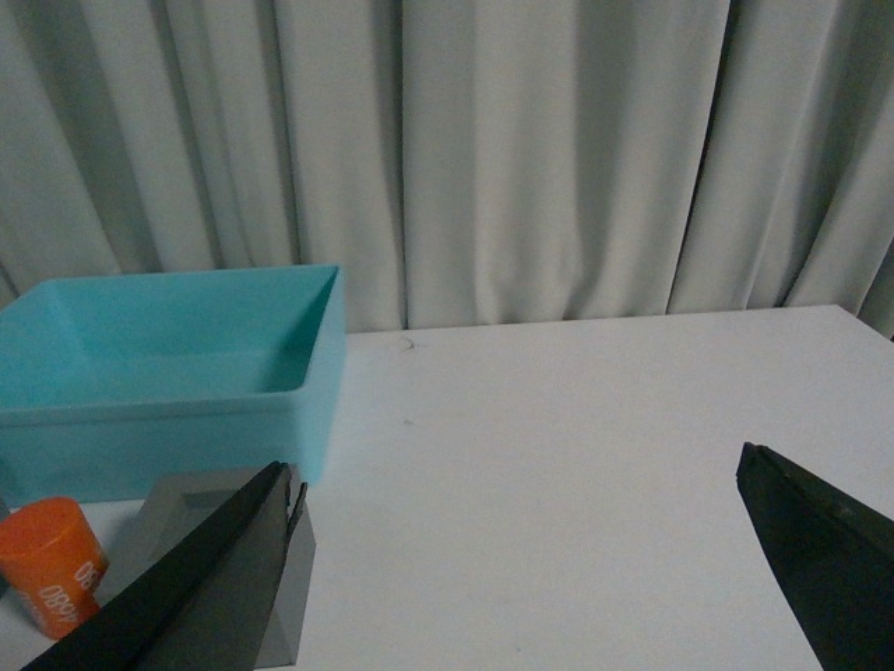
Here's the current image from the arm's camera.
Seen from the hand camera, aiming at the square-recess cube near (x=289, y=604) calls for a shift down.
Going by the hand-eye camera, the hand must shift toward the cylinder near (x=55, y=566) down.
In the photo, the cylinder near (x=55, y=566) is found to the left of the gripper.
To be level with the cylinder near (x=55, y=566), the gripper must still advance 13.7 cm.
In the pointing direction, the distance still to close between the jaws and the square-recess cube near (x=289, y=604) is 13.5 cm.
The sideways correction needed to align the end effector with the square-recess cube near (x=289, y=604) is 10.4 cm to the left.
